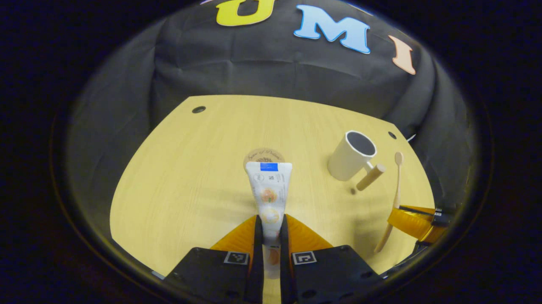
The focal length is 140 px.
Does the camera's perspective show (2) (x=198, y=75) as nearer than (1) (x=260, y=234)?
No

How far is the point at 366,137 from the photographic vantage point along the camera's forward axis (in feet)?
0.826

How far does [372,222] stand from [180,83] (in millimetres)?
1153

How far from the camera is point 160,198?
21.8cm

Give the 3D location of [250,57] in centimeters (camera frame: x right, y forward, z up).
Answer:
(-10.4, 53.4, 55.2)

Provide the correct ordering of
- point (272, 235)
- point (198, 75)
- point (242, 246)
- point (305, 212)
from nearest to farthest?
point (242, 246)
point (272, 235)
point (305, 212)
point (198, 75)

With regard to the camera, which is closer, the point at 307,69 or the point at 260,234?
the point at 260,234

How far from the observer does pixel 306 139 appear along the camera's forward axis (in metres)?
0.401

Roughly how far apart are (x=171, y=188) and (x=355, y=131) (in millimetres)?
443

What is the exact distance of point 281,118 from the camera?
0.481 metres

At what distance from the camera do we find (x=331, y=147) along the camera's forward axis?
379 millimetres

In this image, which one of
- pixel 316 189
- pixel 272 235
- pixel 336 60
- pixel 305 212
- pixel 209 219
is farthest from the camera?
pixel 336 60

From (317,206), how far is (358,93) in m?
0.732

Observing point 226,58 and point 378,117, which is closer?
point 226,58

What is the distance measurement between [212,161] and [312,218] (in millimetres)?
272

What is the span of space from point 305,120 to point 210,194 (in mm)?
416

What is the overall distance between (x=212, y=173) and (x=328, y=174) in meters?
0.272

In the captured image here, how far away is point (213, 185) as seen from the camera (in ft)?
0.869

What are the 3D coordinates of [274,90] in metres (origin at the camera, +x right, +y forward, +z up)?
(0.019, 0.670, 0.377)

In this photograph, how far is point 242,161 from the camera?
1.063ft

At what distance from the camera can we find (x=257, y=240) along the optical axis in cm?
8.4

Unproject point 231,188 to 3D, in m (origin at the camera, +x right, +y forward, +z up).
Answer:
(-0.081, 0.263, -0.084)

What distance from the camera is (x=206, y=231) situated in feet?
0.606
